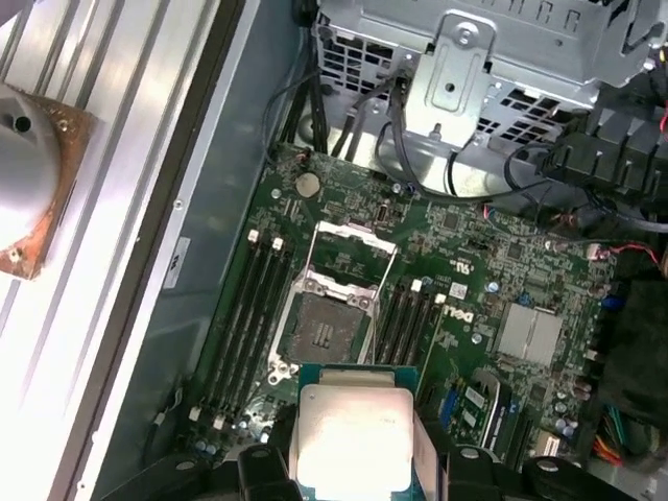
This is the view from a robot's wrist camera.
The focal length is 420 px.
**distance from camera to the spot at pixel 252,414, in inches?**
13.2 in.

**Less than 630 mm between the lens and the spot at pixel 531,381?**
Yes.

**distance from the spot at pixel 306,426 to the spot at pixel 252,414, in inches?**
8.0 in.

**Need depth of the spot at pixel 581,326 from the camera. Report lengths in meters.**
0.340 m.

